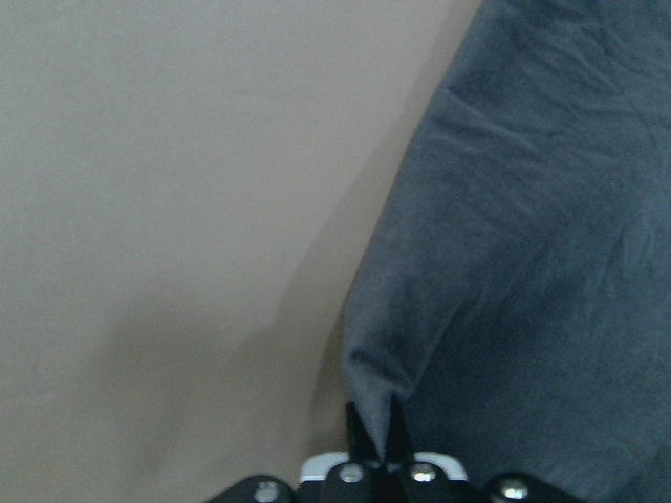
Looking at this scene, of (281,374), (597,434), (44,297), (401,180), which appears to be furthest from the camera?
(597,434)

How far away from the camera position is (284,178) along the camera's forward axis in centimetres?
15.2

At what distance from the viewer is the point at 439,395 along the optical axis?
6.98 inches

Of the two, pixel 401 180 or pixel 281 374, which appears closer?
pixel 281 374

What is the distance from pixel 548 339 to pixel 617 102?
0.357ft

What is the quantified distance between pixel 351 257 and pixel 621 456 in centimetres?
15.2

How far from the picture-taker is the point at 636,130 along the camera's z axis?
0.711ft

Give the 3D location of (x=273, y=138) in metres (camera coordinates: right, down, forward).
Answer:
(-0.019, -0.036, 0.150)

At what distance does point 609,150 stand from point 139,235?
19.3 centimetres

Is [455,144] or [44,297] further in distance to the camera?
[455,144]

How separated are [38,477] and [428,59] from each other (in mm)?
177

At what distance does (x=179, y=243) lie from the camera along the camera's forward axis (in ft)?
0.453

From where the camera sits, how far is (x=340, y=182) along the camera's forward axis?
16.1 cm

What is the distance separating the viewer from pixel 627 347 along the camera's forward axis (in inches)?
8.46

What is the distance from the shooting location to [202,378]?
0.461 feet

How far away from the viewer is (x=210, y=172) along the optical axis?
0.142 m

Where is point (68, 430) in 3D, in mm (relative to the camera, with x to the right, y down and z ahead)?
(-69, 46, 126)

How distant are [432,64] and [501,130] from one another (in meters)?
0.037

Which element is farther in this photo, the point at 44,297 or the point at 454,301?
the point at 454,301

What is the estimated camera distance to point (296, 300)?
0.503 ft

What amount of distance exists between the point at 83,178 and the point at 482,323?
0.467 ft

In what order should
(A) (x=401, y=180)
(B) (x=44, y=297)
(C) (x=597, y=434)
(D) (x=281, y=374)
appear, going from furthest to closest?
(C) (x=597, y=434), (A) (x=401, y=180), (D) (x=281, y=374), (B) (x=44, y=297)

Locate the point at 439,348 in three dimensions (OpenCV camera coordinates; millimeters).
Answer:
(37, 34, 176)
